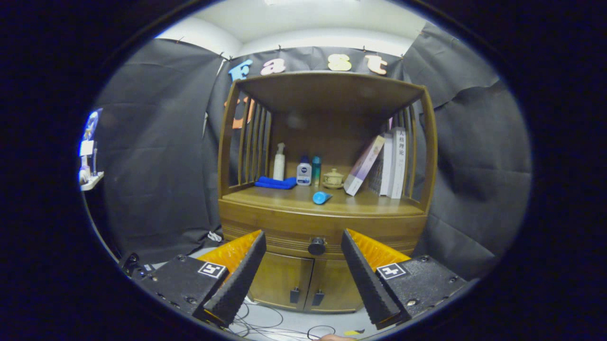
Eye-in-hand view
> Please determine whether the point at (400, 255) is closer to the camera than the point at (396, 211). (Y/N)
Y.
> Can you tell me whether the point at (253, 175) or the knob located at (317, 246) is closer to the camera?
The knob located at (317, 246) is in front.
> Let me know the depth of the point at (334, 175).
57.6 centimetres from the camera.
